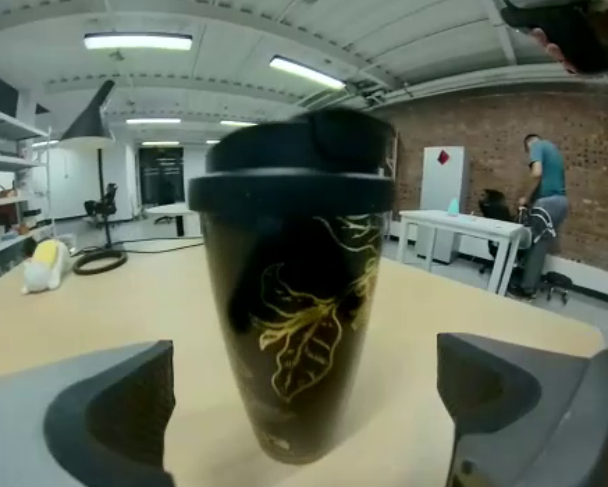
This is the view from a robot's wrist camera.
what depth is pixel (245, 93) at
That's 327 cm.
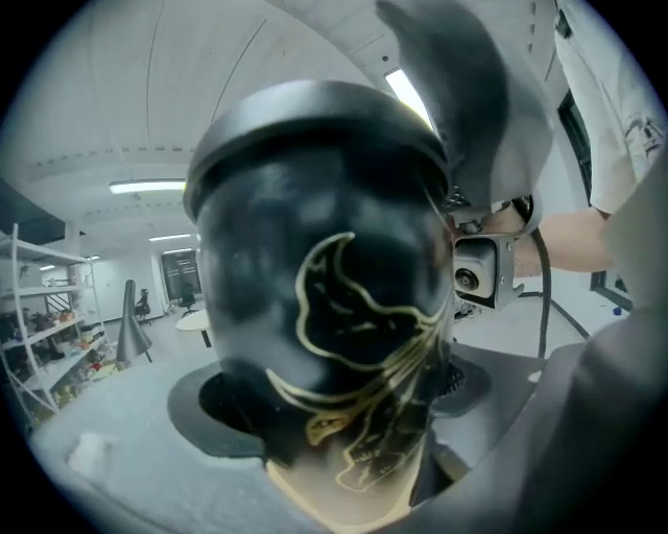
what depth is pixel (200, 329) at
That's 115 cm.
